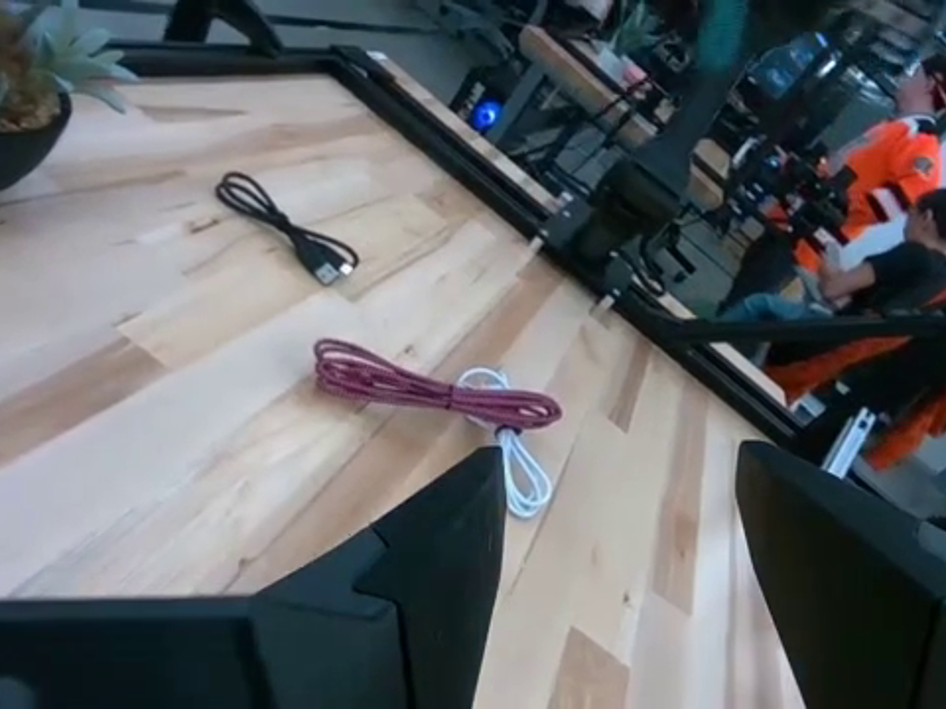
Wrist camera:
By how much should the gripper move forward to bring its tips level with the plant @ (10, 58)? A rough figure will do.
=> 21 centimeters
Relative to the claw's center line in the wrist camera, how far up or down is the plant @ (10, 58)? A rough figure will do.
=> 9 centimeters up
am i left of the plant @ (10, 58)
Answer yes or no.
=> No
